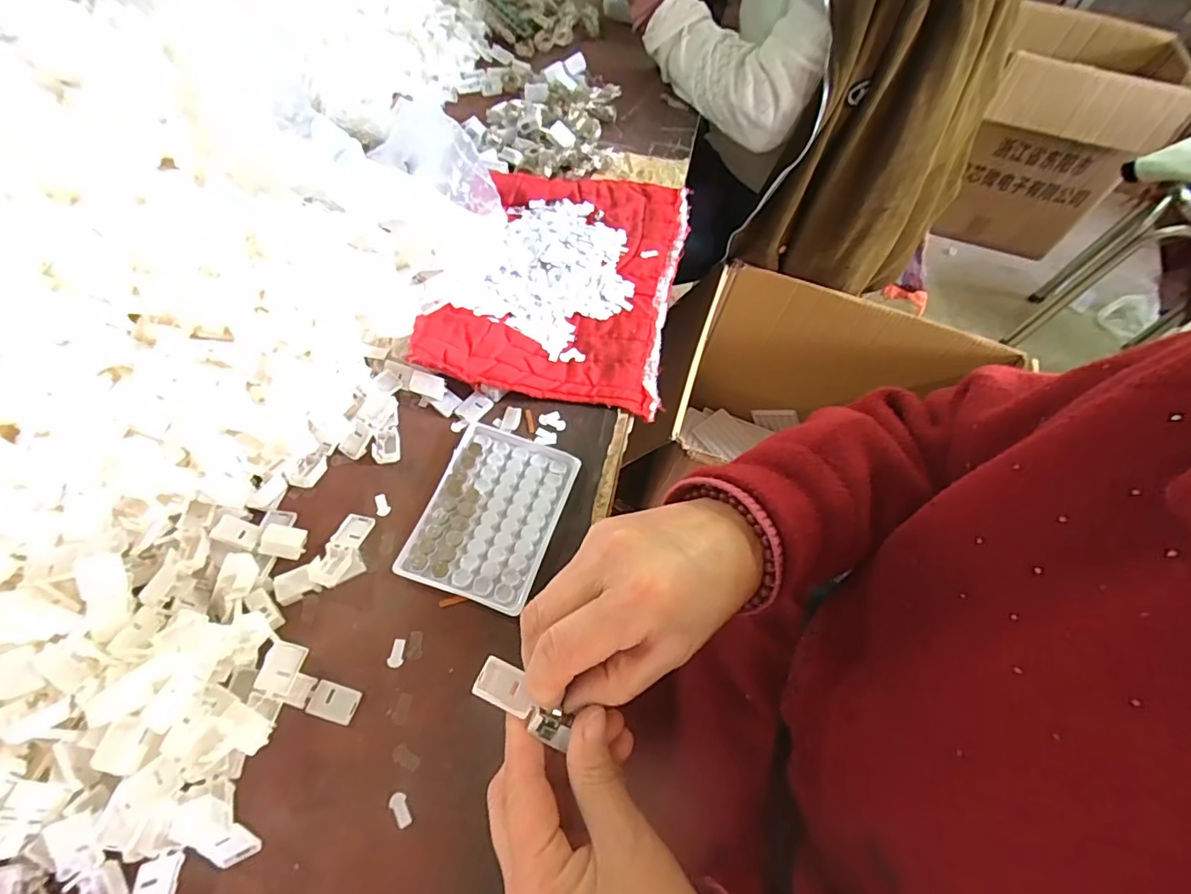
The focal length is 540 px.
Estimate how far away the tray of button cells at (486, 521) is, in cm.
40.0
